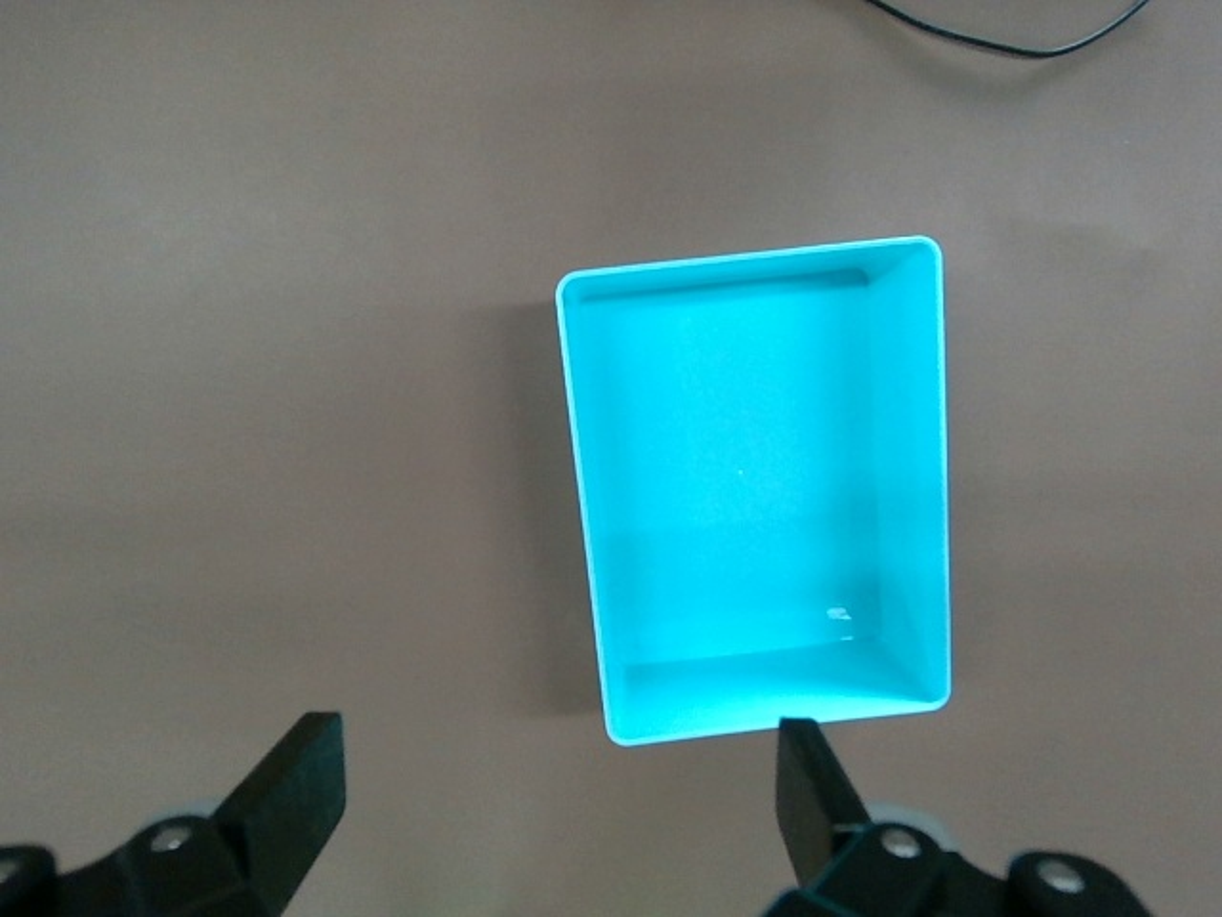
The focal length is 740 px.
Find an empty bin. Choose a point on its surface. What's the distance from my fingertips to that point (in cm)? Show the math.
Where the fingertips would meet: pixel (566, 730), depth ≈ 16.4 cm
Empty bin: pixel (755, 495), depth ≈ 58.6 cm
Forward = object depth - fingertip depth = 58.6 - 16.4 = 42.2 cm
Right of the fingertips ≈ 12.1 cm
Down from the fingertips ≈ -3.3 cm
Distance = √(forward² + right² + down²) = √(42.2² + 12.1² + (-3.3)²) = 44.0 cm
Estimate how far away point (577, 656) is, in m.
0.604
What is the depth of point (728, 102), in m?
0.534
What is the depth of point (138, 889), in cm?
9.6
